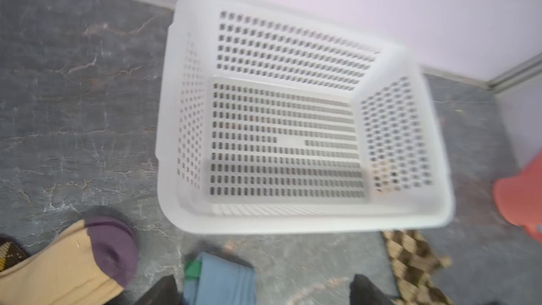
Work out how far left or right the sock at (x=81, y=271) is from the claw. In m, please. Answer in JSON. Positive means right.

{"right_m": -0.186}

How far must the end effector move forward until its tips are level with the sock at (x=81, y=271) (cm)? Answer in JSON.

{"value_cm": 8.8}

